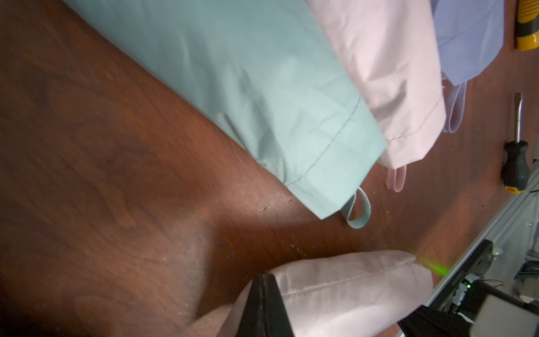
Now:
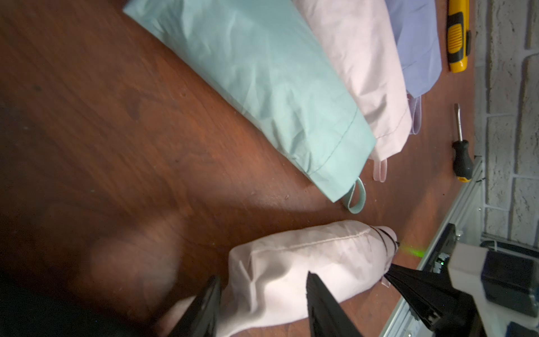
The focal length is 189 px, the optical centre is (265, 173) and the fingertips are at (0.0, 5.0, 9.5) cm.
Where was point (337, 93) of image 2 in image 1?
[325, 79]
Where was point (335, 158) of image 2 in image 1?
[322, 166]
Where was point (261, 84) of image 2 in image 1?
[200, 63]
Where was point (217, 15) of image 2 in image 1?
out of view
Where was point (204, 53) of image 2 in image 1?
[106, 16]
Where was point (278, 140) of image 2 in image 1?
[242, 141]
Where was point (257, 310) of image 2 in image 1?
out of view
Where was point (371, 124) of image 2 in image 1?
[382, 122]
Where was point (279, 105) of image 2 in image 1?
[231, 95]
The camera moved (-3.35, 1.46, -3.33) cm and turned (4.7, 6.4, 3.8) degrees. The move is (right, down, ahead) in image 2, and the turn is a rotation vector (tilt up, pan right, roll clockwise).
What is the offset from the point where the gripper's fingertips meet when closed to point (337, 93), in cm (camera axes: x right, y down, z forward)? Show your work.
Match in image 1: (325, 79)
Lens distortion: small
Corrected for the turn = (325, 79) rotated by (-4.7, -6.4, -3.8) degrees = (295, 97)
Disparity in x = 295 - 337 = -42 px
Pixels from centre = 295 - 265 = 30 px
Depth = (focal length * move right - pixels from centre * move ahead) / disparity = (189 * (-3.35) - 30 * (-3.33)) / (-42) = (-633.15 - (-99.9)) / (-42) = -533.25 / (-42) = 12.7 cm
Right of the camera: about 4.8 cm
Down from the camera: about -5.0 cm
From the fingertips = (right, down, depth) - fingertips = (4.8, -5.0, 12.7) - (0.0, 5.0, 9.5) = (4.8, -10.0, 3.2) cm
Is that point where the fingertips would close? no
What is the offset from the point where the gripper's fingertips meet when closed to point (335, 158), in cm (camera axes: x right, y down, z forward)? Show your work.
Match in image 1: (322, 166)
Lens distortion: small
Corrected for the turn = (322, 166) rotated by (-4.7, -6.4, -3.8) degrees = (300, 179)
Disparity in x = 300 - 335 = -35 px
Pixels from centre = 300 - 265 = 35 px
Depth = (focal length * move right - pixels from centre * move ahead) / disparity = (189 * (-3.35) - 35 * (-3.33)) / (-35) = (-633.15 - (-116.55)) / (-35) = -516.6 / (-35) = 14.8 cm
Right of the camera = (x - centre x) * depth / focal length = (335 - 265) * 14.8 / 189 = 5.5 cm
Down from the camera = (y - centre y) * depth / focal length = (158 - 173) * 14.8 / 189 = -1.2 cm
From the fingertips = (right, down, depth) - fingertips = (5.5, -1.2, 14.8) - (0.0, 5.0, 9.5) = (5.5, -6.2, 5.3) cm
Is that point where the fingertips would close? no
